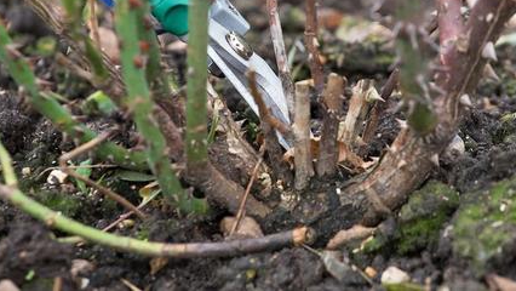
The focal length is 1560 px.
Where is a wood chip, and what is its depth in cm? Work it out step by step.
Pixel: (350, 237)
Endpoints: (326, 246), (374, 228)
Apparent size = √((374 - 326)² + (246 - 228)²) = 51 px
True size ≈ 2.5 cm
Distance from the camera = focal length · true size / apparent size = 1560 · 2.5 / 51 = 76.5 cm
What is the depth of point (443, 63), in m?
0.741
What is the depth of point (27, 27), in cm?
112.4
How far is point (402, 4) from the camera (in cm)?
67.8
